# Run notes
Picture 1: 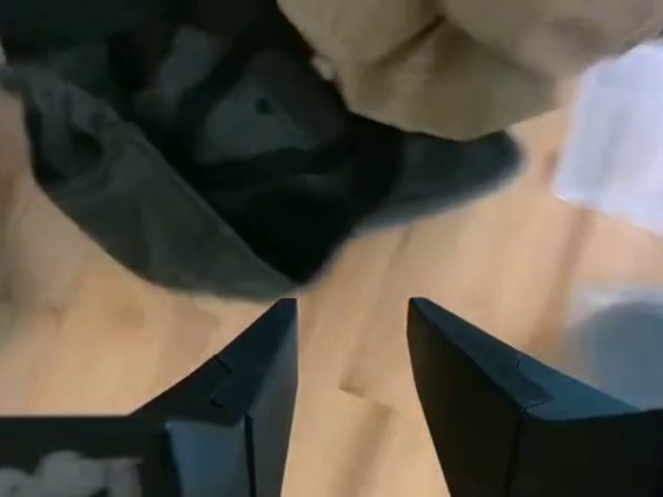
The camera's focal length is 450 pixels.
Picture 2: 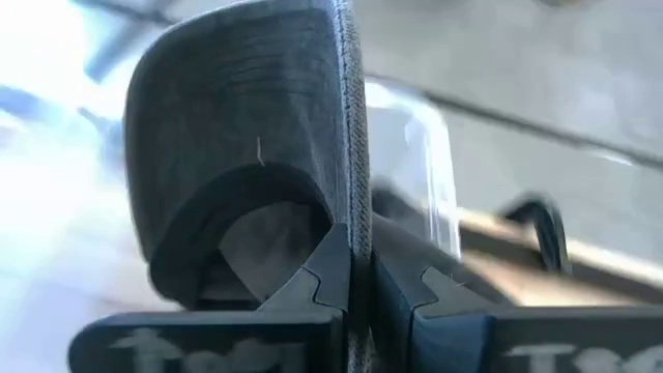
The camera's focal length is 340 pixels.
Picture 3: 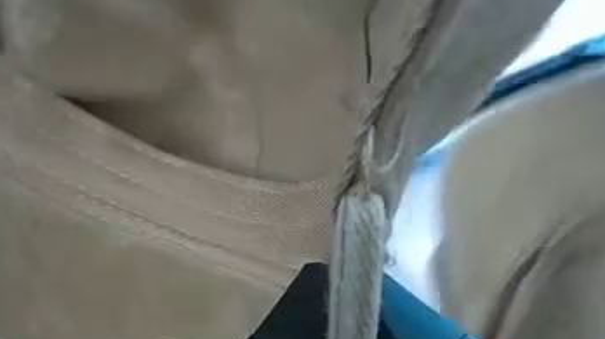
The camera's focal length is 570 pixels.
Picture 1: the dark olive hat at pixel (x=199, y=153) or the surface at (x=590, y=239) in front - the dark olive hat at pixel (x=199, y=153)
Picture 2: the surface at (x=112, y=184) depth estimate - 316 millimeters
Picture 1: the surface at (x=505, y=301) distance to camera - 314 millimeters
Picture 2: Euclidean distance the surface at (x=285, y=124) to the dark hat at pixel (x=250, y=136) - 24 millimeters
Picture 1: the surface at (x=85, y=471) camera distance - 35 millimeters
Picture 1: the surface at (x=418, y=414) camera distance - 302 millimeters
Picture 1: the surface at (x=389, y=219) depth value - 282 millimeters
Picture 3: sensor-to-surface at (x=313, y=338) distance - 73 millimeters
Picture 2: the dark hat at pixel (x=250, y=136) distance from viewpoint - 186 millimeters
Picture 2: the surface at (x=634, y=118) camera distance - 1598 millimeters
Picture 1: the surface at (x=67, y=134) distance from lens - 219 millimeters
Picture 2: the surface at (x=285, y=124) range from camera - 176 millimeters
